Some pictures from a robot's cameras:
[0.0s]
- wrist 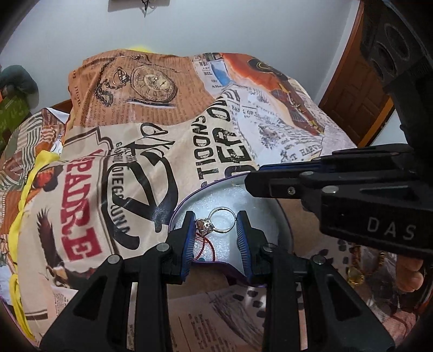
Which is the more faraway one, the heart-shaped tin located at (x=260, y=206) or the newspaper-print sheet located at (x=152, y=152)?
The newspaper-print sheet.

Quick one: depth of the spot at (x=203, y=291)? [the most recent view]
112 millimeters.

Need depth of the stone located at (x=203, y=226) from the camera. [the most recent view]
128 millimeters.

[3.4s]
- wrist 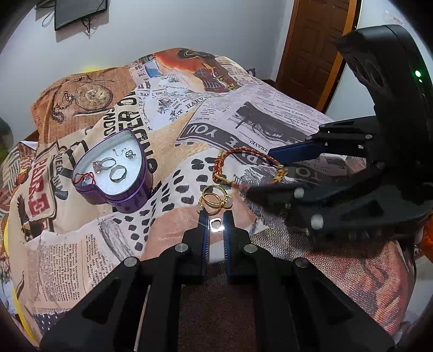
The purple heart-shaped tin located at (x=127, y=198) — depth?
140 millimeters.

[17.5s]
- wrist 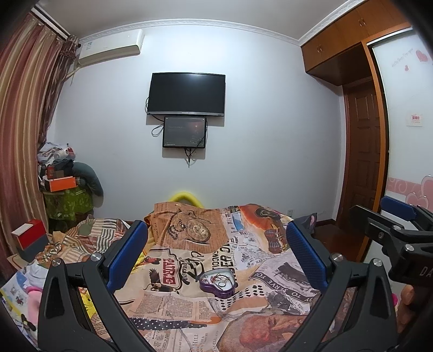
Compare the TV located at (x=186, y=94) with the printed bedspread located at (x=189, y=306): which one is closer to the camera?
The printed bedspread.

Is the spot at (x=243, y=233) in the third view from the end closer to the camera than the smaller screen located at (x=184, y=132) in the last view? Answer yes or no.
Yes.

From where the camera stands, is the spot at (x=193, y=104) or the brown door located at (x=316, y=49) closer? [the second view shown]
The spot at (x=193, y=104).

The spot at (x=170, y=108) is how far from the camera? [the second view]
258 millimeters.

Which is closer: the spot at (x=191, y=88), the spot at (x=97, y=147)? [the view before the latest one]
The spot at (x=97, y=147).

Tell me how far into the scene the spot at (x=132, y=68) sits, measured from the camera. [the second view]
520 millimeters.

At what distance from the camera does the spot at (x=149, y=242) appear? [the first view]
128 millimeters.

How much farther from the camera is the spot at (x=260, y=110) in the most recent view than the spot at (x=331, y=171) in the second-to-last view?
1450 millimeters.

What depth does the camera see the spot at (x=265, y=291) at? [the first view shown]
117 millimeters.

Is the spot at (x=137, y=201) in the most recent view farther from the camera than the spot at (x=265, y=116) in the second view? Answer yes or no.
Yes.

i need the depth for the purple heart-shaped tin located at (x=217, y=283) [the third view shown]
380 millimeters.

